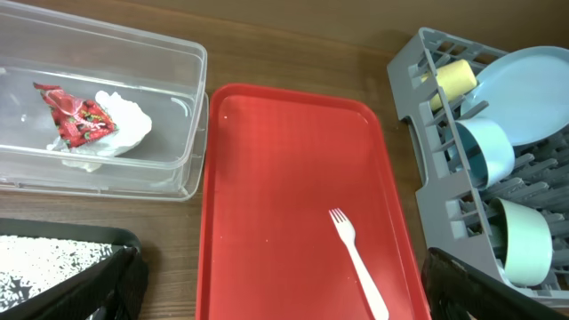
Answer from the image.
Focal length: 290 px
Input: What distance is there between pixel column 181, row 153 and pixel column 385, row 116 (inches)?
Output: Around 15.1in, point to point.
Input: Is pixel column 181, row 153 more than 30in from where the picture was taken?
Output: nope
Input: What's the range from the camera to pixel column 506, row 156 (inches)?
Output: 15.9in.
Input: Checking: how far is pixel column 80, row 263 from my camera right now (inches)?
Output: I'd estimate 12.2in.
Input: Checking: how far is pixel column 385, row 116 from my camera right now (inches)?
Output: 22.1in from the camera.
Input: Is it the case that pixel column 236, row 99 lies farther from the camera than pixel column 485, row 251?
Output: yep
